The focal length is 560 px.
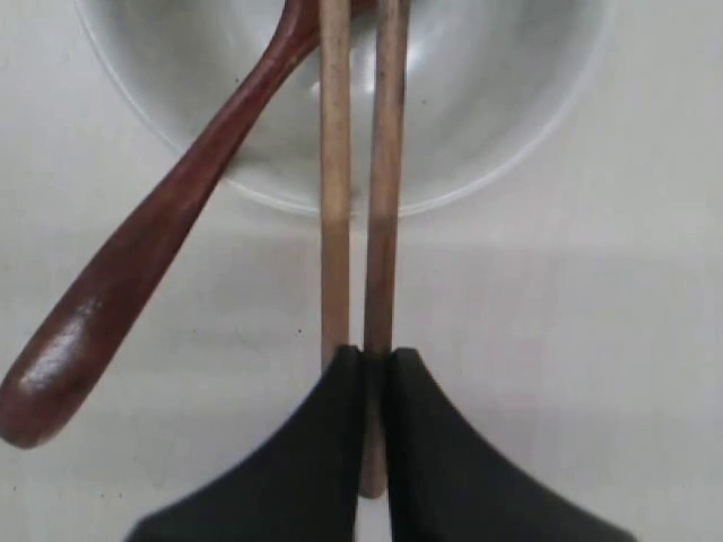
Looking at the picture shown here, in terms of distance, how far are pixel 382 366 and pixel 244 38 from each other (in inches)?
4.61

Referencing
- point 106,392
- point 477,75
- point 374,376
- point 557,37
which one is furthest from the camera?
point 106,392

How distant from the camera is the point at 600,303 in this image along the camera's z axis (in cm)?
20.2

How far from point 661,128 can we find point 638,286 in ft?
0.18

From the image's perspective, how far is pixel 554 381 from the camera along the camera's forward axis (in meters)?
0.21

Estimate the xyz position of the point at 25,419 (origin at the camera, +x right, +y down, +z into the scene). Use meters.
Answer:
(-0.065, 0.033, 0.109)

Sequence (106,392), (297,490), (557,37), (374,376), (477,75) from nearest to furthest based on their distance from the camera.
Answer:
(297,490) → (374,376) → (557,37) → (477,75) → (106,392)

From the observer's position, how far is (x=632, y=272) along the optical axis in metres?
0.20

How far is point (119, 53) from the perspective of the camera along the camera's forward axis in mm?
131

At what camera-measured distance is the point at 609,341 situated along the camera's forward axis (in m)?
0.20

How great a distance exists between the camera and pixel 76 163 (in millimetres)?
185

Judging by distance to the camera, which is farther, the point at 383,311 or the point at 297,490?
the point at 383,311

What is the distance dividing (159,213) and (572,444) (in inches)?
6.77

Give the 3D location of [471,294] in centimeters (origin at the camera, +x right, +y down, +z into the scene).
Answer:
(4.0, 1.6, 19.9)

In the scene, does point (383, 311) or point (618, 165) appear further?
point (618, 165)

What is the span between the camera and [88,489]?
0.667 ft

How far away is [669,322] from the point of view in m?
0.20

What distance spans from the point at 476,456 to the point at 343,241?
66mm

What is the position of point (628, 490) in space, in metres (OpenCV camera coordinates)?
(0.102, 0.092, 0.214)

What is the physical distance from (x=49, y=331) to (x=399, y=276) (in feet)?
0.37

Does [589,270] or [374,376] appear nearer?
[374,376]

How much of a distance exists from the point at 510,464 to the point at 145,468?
0.556 feet

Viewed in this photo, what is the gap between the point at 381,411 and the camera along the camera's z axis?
10.9 cm
